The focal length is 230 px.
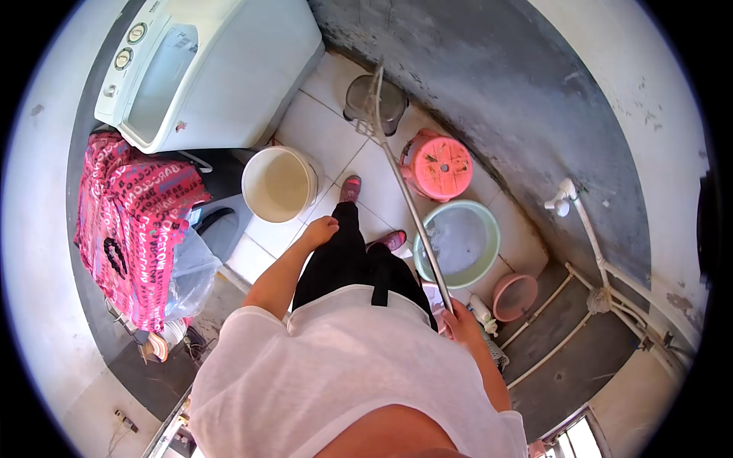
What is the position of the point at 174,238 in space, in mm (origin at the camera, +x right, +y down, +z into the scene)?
(-542, 25, 530)

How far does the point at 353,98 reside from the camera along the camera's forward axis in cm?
91.9

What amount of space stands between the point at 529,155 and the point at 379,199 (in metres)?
0.772

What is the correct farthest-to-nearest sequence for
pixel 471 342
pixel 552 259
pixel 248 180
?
1. pixel 552 259
2. pixel 248 180
3. pixel 471 342

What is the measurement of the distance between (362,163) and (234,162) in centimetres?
88.9

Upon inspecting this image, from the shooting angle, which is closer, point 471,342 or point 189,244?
point 471,342

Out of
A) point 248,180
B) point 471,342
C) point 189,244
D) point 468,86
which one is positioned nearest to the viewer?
point 471,342

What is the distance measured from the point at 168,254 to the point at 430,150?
3.399ft

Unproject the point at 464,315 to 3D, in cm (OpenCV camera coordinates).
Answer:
(23.4, 18.9, 45.4)

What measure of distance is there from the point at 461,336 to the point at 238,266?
134.1 cm

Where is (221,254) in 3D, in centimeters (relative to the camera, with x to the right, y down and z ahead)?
(-78.0, 13.9, 116.4)

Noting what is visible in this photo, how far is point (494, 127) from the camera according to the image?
26.91 inches

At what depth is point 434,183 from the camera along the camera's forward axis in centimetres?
93.0

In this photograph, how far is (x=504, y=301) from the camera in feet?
4.250

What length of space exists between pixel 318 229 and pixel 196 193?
19.27 inches

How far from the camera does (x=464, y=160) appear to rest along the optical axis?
0.890 metres

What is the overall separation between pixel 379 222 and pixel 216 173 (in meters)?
1.028

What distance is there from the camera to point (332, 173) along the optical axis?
120.8 cm

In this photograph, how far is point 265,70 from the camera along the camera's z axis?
634 mm

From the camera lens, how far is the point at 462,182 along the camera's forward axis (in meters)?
0.919

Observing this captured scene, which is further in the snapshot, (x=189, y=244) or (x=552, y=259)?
(x=552, y=259)

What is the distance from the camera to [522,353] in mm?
1011
